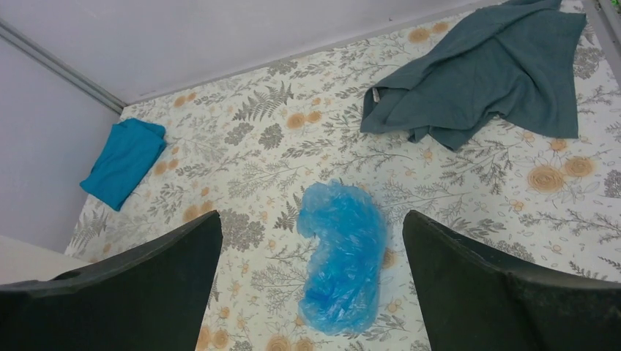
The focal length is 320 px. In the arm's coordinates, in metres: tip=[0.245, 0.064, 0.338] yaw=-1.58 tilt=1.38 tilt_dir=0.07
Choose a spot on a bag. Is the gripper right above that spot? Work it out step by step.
Bag: at (311, 216)
Spot straight below the gripper: (413, 300)
Offset right in the image ≈ -0.106 m
Offset up in the image ≈ 0.104 m
Image right, in the arm's axes = (cos(yaw), sin(yaw)) = (cos(-1.58), sin(-1.58)) = (-0.009, -1.000)
Image up, in the arm's axes = (-sin(yaw), cos(yaw)) = (1.000, -0.009)
Move = offset right × image right + offset up × image up = -0.106 × (-0.009, -1.000) + 0.104 × (1.000, -0.009) = (0.105, 0.105) m
Target = tip + move = (0.245, 0.064) + (0.105, 0.105) = (0.350, 0.169) m
Length of the move = √(0.105² + 0.105²) = 0.148 m
Lined up (within 0.02 m)? 0.148 ≥ 0.02, so no
